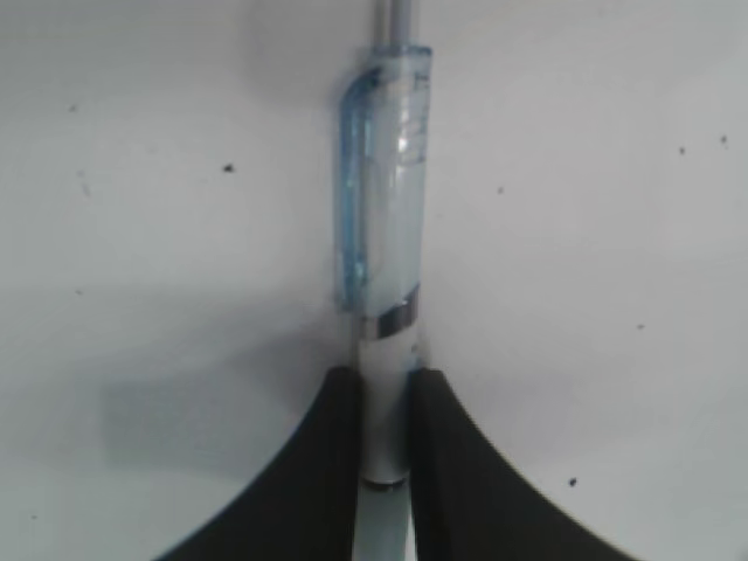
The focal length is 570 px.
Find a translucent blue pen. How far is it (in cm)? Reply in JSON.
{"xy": [386, 104], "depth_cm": 10.0}
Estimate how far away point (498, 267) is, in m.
0.116
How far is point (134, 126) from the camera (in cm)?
10.3
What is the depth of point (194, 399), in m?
0.118
